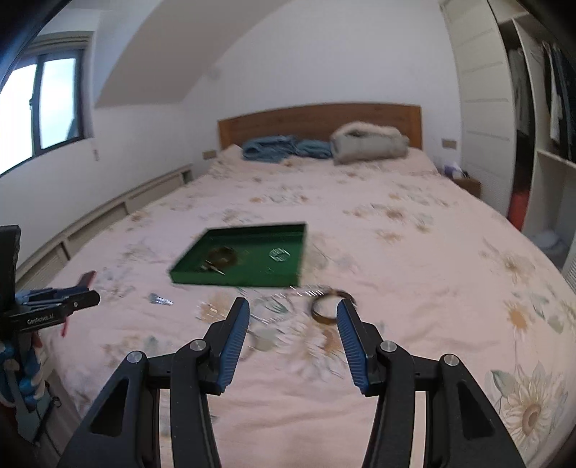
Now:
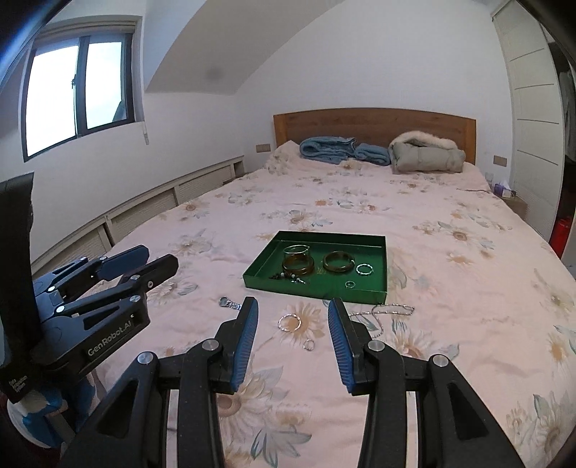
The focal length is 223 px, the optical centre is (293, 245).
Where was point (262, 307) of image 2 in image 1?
[183, 300]
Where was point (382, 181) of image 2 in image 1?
[321, 174]
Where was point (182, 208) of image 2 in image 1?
[128, 220]
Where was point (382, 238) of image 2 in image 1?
[303, 225]
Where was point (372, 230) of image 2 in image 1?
[296, 219]
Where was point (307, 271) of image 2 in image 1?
[229, 262]
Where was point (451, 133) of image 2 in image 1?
[394, 121]
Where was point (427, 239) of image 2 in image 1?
[356, 222]
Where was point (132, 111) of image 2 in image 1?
[82, 128]
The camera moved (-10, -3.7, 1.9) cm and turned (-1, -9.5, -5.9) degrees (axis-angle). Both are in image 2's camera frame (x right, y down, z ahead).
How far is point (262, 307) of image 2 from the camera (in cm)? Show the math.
Match in image 1: (183, 300)
Lens distortion: too large to triangulate
Estimated depth ≈ 42.1 cm
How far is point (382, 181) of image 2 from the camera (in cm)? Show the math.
Match in image 1: (321, 174)
Lens distortion: too large to triangulate
Estimated depth ≈ 116.0 cm
